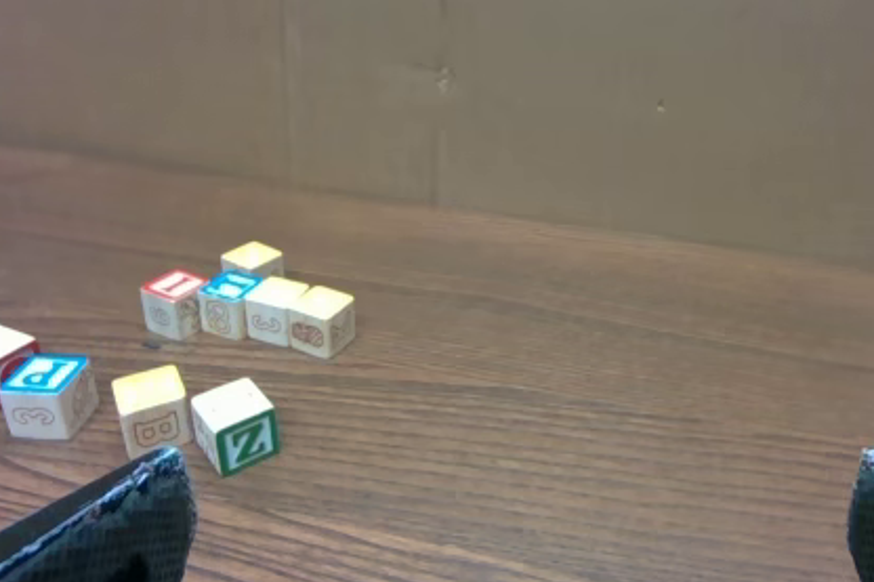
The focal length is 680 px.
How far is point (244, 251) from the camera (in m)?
0.47
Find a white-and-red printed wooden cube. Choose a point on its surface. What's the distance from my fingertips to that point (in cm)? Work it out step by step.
Where the fingertips would meet: at (515, 487), depth ≈ 9.5 cm
White-and-red printed wooden cube: at (171, 303), depth ≈ 41.5 cm
Forward = object depth - fingertip depth = 41.5 - 9.5 = 32.0 cm
Right of the fingertips ≈ -21.1 cm
Down from the fingertips ≈ 0.6 cm
Straight-line distance = sqrt(forward^2 + right^2 + down^2) = sqrt(32.0^2 + (-21.1)^2 + 0.6^2) = 38.3 cm
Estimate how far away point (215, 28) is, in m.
0.62
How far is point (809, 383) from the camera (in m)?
0.44
